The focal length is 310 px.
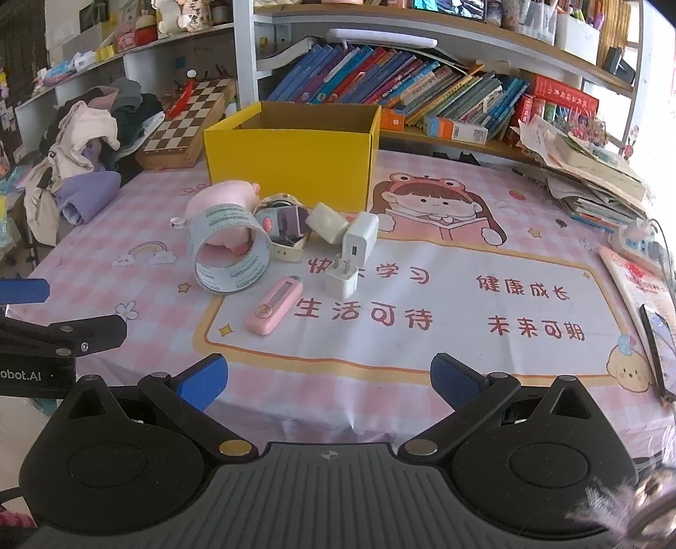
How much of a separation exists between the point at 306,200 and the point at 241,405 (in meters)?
0.303

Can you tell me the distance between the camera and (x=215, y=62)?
0.797 metres

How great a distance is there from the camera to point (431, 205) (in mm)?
465

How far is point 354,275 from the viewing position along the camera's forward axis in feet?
1.007

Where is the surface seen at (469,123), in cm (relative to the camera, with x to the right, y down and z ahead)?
(33.0, -36.4, 61.1)

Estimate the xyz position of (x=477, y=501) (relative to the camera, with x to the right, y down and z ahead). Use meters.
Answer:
(0.025, 0.037, 0.039)

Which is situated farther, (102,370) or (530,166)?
(530,166)

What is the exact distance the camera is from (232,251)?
0.374 meters

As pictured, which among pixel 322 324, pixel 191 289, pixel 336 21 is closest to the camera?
pixel 322 324

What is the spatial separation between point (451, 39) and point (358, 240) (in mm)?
722

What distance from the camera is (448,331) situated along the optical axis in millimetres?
287

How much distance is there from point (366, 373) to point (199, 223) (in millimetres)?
206

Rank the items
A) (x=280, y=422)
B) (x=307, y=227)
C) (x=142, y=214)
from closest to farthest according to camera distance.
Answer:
1. (x=280, y=422)
2. (x=307, y=227)
3. (x=142, y=214)

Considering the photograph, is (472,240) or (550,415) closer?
(550,415)

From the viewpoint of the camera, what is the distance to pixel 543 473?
4.1 cm

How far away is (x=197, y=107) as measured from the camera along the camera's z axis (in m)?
0.601

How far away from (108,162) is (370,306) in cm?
61.1

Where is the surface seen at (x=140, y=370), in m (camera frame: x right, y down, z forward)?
(-0.173, 0.083, 0.248)

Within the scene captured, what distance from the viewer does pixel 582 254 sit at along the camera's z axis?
1.273 feet

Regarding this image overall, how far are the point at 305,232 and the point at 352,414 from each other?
21.0 cm

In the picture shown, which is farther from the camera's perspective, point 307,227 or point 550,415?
point 307,227

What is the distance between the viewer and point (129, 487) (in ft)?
0.126

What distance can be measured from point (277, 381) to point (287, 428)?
0.041 m
